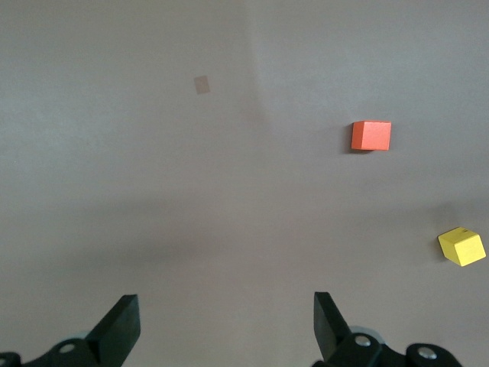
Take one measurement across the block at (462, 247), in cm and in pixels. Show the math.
Real span ≈ 6.6 cm
Edge pixels: (455, 229), (468, 263)
Span in the image = √((468 - 455)² + (263 - 229)²) = 36 px
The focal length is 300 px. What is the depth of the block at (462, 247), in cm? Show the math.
Distance = focal length × real span / span in the image = 300 × 6.6 / 36 = 55.0 cm
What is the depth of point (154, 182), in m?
0.55
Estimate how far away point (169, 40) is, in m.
0.51
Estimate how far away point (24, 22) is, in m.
0.50
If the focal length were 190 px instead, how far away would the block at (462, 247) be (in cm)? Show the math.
Distance = focal length × real span / span in the image = 190 × 6.6 / 36 = 34.8 cm
